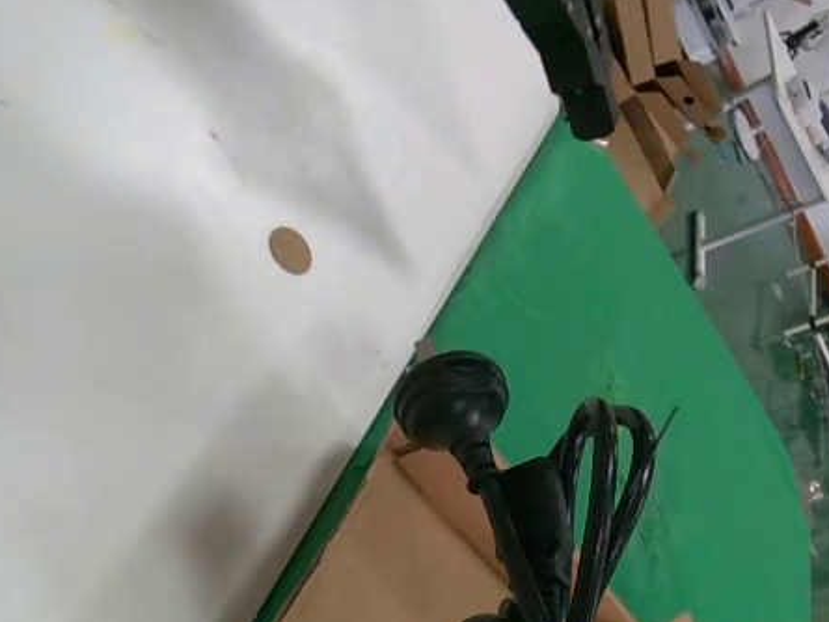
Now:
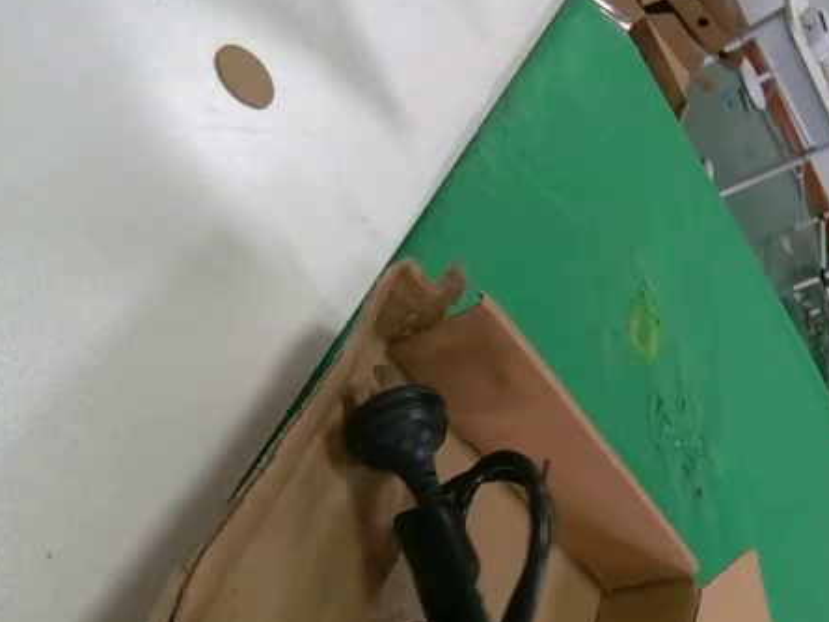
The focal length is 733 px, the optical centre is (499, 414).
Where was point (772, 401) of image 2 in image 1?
[730, 470]
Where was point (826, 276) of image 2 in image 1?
[816, 323]
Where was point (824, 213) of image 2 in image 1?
[815, 261]
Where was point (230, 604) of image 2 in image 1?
out of view
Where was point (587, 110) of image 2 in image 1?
[565, 229]
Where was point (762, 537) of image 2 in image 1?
[713, 595]
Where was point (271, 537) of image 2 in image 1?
[306, 609]
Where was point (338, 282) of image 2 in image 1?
[356, 406]
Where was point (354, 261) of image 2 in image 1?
[369, 388]
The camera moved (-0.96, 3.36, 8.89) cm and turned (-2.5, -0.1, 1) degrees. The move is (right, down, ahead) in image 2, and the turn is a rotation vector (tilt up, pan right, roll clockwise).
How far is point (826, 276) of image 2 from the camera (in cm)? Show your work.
Match in image 1: (816, 323)
Lens distortion: small
Without the rotation = (816, 323) rotated by (2.5, 0.1, -1) degrees = (818, 285)
Disparity in y = 285 - 276 = 9 px, too small to triangulate
Depth by eye ~ 420.1 cm
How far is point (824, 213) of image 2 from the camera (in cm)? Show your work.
Match in image 1: (815, 261)
Lens distortion: small
Without the rotation = (815, 261) rotated by (2.5, 0.1, -1) degrees = (817, 222)
Disparity in y = 222 - 213 = 9 px, too small to triangulate
Depth by eye ~ 472.8 cm
